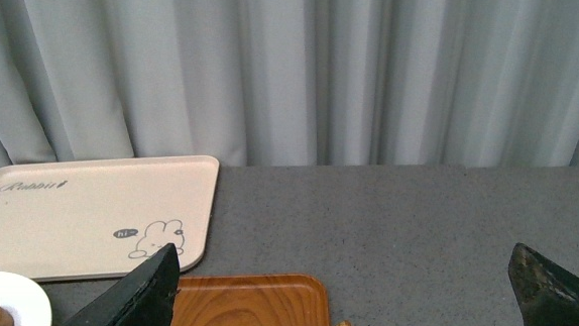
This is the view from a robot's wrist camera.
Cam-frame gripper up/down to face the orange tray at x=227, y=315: Down.
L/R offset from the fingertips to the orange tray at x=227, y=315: Left: 8.9 centimeters.
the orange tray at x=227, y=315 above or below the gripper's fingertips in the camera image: Below.
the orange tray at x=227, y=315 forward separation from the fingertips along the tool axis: 21.1 centimeters.
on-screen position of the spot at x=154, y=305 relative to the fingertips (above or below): Below.
